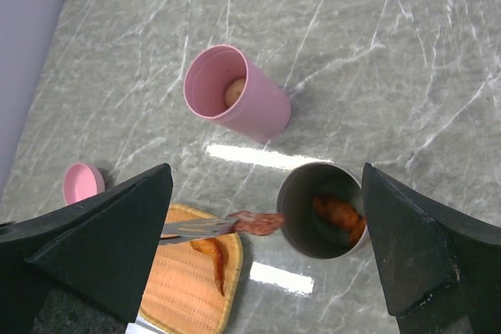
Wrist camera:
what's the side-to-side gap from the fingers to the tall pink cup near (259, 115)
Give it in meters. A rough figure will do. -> left by 0.02 m
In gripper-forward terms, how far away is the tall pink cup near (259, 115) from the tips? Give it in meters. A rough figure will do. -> about 0.25 m
